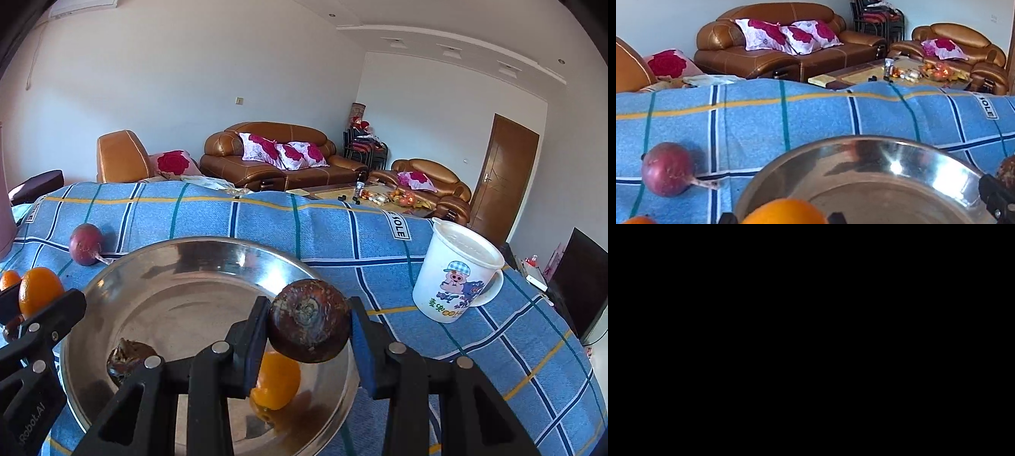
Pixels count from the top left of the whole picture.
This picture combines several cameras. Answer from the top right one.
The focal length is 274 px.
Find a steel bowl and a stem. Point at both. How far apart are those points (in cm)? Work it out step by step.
Steel bowl: at (812, 168), depth ≈ 25.1 cm
Stem: at (703, 183), depth ≈ 24.5 cm
Gap in the image plane ≈ 10.1 cm
Depth gap = 25.1 - 24.5 = 0.6 cm
Straight-line distance = √(gap in the image plane² + depth gap²) = √(10.1² + 0.6²) = 10.1 cm
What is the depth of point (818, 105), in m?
0.297
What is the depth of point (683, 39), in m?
2.296
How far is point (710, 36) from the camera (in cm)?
226.4
